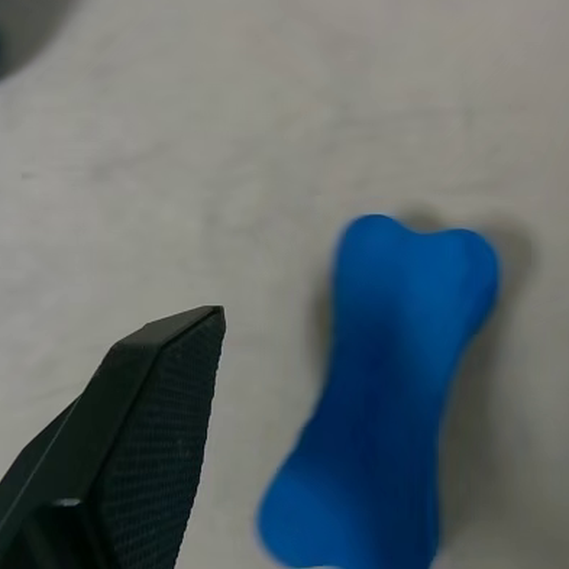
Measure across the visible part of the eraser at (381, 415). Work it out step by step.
Real size ≈ 6.7 cm
Edge pixels: (336, 568), (436, 232)
Size in pixels = √((436 − 336)² + (568 − 232)²) = 351 px
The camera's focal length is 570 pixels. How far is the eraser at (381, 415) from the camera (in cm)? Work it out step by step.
Distance from the camera = focal length × real size ÷ size in pixels = 570 × 6.7 ÷ 351 = 10.9 cm
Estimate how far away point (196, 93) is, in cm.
14.9
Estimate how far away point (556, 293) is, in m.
0.12
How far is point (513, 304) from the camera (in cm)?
12.1
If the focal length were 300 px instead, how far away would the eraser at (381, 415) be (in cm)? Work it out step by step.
Distance from the camera = focal length × real size ÷ size in pixels = 300 × 6.7 ÷ 351 = 5.7 cm
